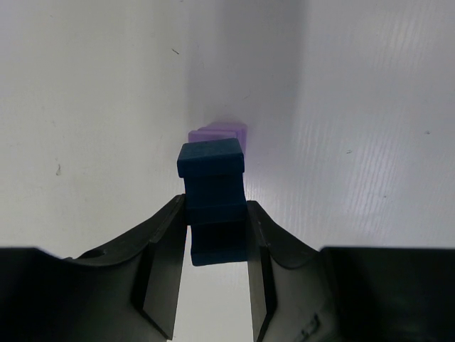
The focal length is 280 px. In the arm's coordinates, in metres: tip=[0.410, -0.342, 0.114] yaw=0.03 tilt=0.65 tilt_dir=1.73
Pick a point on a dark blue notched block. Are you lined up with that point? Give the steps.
Dark blue notched block: at (217, 157)
Spot straight below the gripper: (216, 204)
Gap right in the picture ~ 0.003 m
Gap up in the picture ~ 0.029 m
Picture right, in the arm's axes = (cos(yaw), sin(yaw)) = (cos(0.03), sin(0.03)) = (1.000, 0.030)
Picture up, in the arm's axes = (-sin(yaw), cos(yaw)) = (-0.030, 1.000)
Move = gap right * picture right + gap up * picture up = 0.003 * (1.000, 0.030) + 0.029 * (-0.030, 1.000) = (0.002, 0.029) m
Target = tip + move = (0.410, -0.342) + (0.002, 0.029) = (0.412, -0.313) m
Distance to move = sqrt(0.002**2 + 0.029**2) = 0.029 m
Lined up (within 0.02 m)? 0.029 >= 0.02, so no
